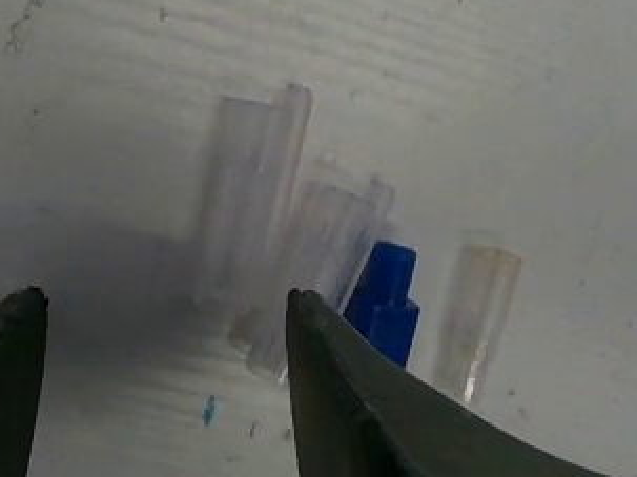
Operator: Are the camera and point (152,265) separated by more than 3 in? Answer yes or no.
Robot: Yes.
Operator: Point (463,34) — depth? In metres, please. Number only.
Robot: 0.165
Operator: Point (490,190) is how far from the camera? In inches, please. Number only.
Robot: 7.0
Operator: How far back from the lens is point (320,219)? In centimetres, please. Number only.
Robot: 16.5
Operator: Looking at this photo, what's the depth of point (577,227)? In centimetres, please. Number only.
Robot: 18.8
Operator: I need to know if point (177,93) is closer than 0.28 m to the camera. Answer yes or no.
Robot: Yes.
